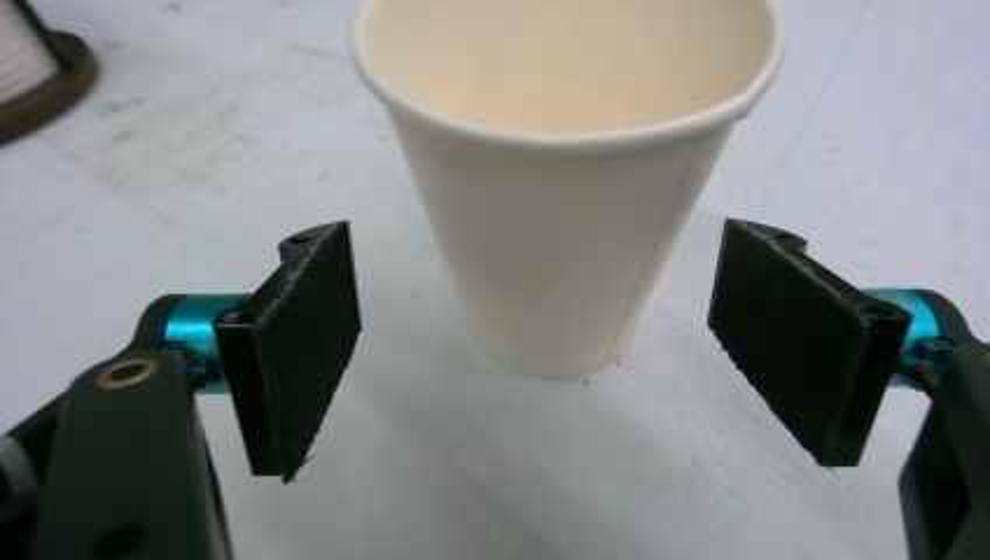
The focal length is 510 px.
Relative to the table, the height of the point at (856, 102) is 0 millimetres.
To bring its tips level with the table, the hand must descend 39 millimetres.
